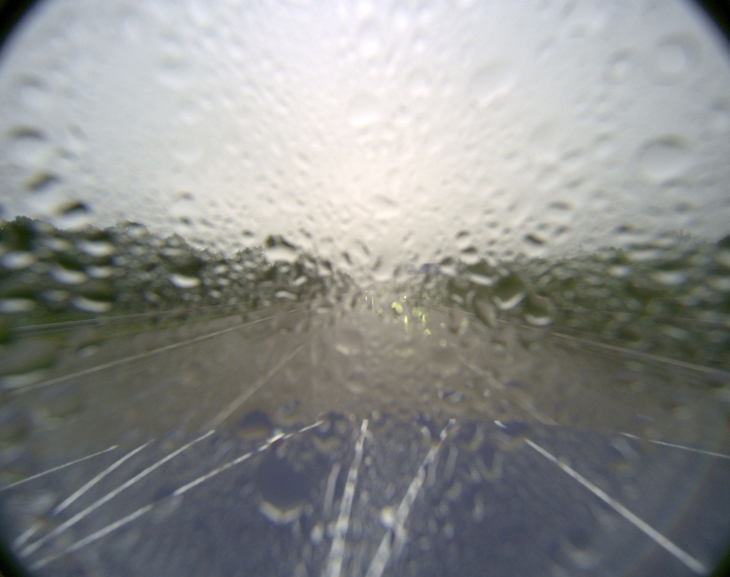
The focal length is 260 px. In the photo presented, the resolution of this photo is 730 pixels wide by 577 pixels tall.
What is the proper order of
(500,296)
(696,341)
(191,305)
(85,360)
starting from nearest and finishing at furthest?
(696,341) < (85,360) < (500,296) < (191,305)

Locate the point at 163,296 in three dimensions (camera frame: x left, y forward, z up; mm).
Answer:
(33324, 42094, -895)

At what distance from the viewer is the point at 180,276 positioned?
150ft

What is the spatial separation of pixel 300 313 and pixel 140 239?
3919 cm

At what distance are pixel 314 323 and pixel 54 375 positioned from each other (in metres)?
8.22

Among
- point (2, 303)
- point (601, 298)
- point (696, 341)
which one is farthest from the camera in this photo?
point (2, 303)

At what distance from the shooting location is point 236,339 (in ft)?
29.8

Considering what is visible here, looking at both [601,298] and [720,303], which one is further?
[601,298]

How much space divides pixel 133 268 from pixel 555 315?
55.3m

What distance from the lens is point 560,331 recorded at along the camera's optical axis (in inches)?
337

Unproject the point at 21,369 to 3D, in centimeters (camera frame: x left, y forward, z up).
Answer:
(818, 607, -185)

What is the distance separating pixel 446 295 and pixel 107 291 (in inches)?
1438

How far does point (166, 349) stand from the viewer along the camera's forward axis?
7773mm

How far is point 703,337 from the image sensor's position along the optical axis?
17.3ft

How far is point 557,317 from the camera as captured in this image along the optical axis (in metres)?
9.08

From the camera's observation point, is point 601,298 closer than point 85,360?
No

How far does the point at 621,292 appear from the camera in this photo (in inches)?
332

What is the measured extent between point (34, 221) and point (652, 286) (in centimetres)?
8685

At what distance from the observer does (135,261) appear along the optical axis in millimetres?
37833

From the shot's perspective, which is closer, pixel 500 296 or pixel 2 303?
pixel 500 296

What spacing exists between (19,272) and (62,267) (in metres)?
8.30

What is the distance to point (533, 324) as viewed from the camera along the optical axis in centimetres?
1016

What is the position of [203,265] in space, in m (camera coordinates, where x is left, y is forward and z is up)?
(30.24, 47.45, 4.73)
